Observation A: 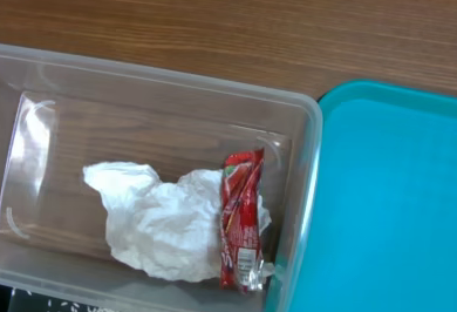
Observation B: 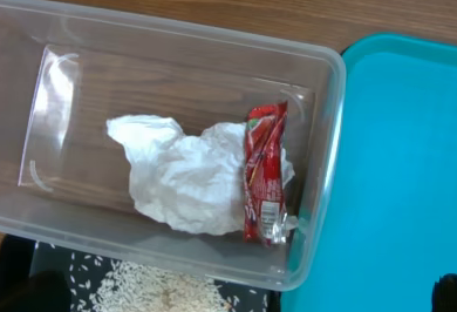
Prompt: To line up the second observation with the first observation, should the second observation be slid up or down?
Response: down

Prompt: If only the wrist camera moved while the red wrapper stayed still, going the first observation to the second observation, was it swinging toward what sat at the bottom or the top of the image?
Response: the bottom

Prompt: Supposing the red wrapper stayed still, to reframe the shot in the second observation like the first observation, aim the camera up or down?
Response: up

